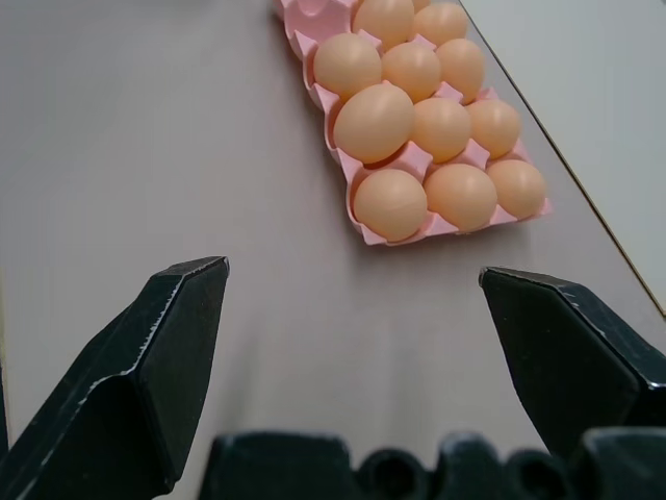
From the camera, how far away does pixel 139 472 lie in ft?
0.201

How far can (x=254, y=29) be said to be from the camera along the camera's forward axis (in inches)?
11.94

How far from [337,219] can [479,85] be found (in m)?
0.142

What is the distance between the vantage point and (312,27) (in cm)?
29.1

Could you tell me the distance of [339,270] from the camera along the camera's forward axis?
0.225 m

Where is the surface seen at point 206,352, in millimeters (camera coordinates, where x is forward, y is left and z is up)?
(86, 25, -22)

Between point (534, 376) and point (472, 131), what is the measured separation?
209 mm

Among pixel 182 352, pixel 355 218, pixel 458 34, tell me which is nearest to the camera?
pixel 182 352

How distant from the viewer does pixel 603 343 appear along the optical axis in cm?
6.3

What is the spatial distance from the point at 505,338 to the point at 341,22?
266 millimetres

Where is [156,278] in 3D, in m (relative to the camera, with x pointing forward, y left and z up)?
(0.074, 0.031, -0.005)

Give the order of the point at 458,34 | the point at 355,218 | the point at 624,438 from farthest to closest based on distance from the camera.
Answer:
the point at 458,34
the point at 355,218
the point at 624,438

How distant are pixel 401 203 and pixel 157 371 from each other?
16.9 centimetres

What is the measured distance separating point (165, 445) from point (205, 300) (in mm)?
29

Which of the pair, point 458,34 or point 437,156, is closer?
point 437,156

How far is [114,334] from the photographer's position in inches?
2.42

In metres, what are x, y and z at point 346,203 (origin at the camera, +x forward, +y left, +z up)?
(0.251, -0.011, 0.028)

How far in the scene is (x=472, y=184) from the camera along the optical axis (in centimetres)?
22.8

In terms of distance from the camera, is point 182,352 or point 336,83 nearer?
point 182,352

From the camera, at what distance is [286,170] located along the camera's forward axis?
250 millimetres

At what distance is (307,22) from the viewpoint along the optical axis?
29.0 centimetres

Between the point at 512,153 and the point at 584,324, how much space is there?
22.5 cm
